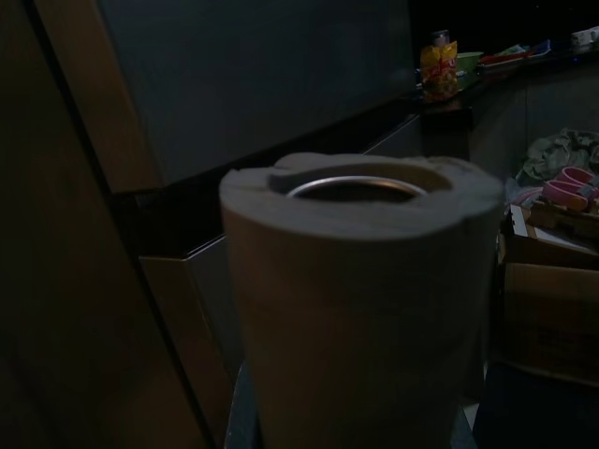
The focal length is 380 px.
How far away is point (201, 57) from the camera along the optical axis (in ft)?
0.734

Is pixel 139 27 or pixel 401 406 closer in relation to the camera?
pixel 401 406

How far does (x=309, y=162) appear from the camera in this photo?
2.76 inches

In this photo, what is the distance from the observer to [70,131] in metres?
0.221

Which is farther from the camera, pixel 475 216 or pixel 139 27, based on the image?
pixel 139 27

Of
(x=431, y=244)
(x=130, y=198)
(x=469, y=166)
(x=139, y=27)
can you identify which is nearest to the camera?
(x=431, y=244)

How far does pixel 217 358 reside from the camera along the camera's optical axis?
247 mm

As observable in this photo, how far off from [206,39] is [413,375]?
225mm

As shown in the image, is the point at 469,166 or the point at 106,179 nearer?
the point at 469,166

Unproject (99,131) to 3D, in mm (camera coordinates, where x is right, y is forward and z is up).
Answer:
(-112, 211, 49)

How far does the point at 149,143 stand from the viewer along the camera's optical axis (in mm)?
201

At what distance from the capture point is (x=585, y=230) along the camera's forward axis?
0.948 metres

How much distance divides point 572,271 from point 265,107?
956 millimetres

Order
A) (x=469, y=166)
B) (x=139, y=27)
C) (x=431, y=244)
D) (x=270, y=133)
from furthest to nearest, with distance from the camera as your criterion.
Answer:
(x=270, y=133) > (x=139, y=27) > (x=469, y=166) > (x=431, y=244)

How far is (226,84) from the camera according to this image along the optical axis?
0.793 ft

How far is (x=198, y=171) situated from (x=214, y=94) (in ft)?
0.162

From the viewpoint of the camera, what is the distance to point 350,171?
7.1 cm

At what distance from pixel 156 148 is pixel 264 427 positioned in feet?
0.547

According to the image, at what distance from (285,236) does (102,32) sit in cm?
18.4

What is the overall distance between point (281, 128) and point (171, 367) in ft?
0.644

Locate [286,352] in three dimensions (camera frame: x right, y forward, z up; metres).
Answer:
(-0.002, 0.061, -0.022)

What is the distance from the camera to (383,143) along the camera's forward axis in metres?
0.451

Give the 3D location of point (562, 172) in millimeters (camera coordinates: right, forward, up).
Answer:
(731, 1044, 129)
